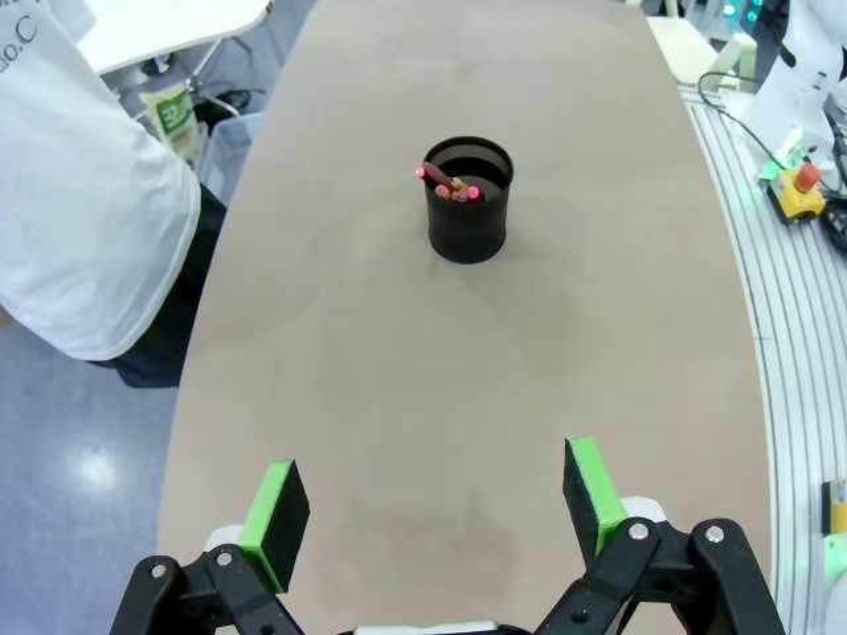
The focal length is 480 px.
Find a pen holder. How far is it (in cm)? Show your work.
Location: (466, 230)
Endpoints: (468, 136), (468, 262)
Apparent span = 262 - 136 = 126 px
Real span ≈ 12.5 cm
Depth = focal length · real span / apparent span = 480 · 12.5 / 126 = 47.6 cm
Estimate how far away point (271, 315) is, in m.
0.479
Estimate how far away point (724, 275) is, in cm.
46.0
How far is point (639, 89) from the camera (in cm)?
58.1
